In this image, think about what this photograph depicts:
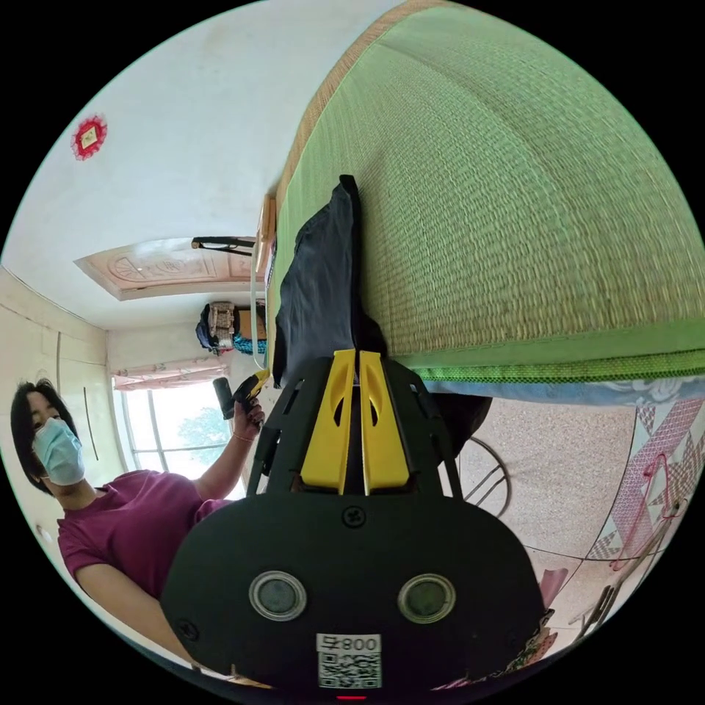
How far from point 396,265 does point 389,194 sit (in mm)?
111

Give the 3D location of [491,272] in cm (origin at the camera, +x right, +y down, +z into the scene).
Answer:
(10.2, -6.4, 12.9)

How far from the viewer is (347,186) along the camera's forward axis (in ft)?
0.848

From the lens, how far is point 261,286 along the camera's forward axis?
2652 millimetres

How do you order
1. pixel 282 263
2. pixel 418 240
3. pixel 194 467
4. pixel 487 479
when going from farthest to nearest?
pixel 194 467, pixel 282 263, pixel 487 479, pixel 418 240

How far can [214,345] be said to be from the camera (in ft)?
8.744

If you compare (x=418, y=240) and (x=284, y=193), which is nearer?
(x=418, y=240)

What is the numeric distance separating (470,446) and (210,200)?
219.4 cm

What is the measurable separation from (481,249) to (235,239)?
6.768ft

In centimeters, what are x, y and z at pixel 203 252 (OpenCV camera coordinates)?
(-164.9, -111.9, 167.5)

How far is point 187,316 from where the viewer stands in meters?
2.935

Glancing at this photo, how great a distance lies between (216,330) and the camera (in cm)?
261.8

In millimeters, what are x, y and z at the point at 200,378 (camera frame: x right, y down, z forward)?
(-2945, 395, 3185)

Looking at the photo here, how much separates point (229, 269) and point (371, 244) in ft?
8.788

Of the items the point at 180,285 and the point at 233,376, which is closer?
the point at 180,285

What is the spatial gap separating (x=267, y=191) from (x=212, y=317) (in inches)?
86.67

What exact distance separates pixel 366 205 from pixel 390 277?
0.151 meters

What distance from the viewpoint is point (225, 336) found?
272.1cm

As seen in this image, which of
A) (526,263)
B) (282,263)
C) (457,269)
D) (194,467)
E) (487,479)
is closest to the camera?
(526,263)

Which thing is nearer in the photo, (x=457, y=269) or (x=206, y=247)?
(x=457, y=269)

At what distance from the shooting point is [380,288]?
10.33 inches

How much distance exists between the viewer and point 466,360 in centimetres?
15.5

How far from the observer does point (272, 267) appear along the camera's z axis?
1180 millimetres
